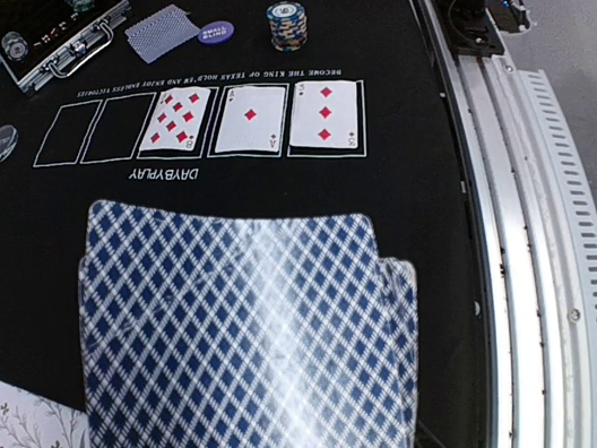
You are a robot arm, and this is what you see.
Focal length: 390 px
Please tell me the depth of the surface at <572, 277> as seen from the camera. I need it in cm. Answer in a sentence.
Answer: The distance from the camera to the surface at <572, 277> is 26.9 centimetres.
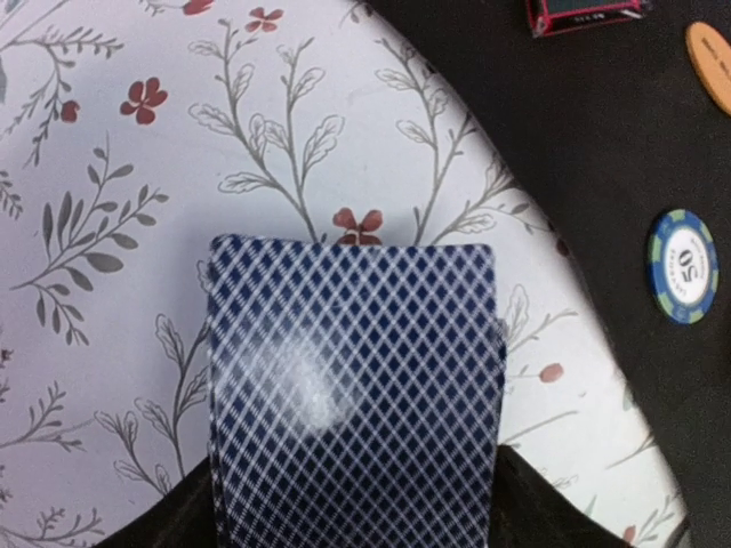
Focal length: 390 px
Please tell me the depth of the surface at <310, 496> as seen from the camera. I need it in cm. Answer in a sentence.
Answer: The distance from the camera to the surface at <310, 496> is 6.5 centimetres.
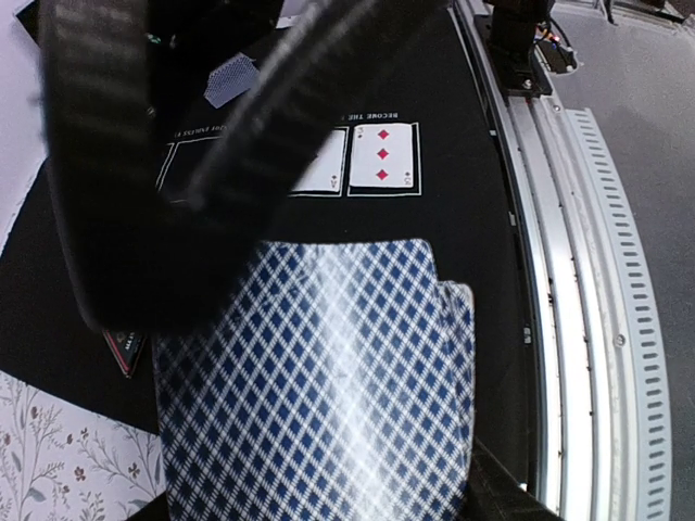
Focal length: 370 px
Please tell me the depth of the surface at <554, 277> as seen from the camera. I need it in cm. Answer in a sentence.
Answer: The distance from the camera to the surface at <554, 277> is 28.9 centimetres.
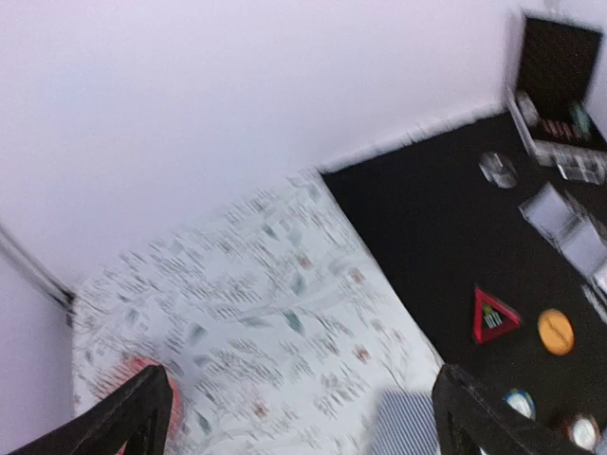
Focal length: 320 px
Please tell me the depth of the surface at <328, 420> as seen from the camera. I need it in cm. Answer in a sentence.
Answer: The distance from the camera to the surface at <328, 420> is 28.9 centimetres.
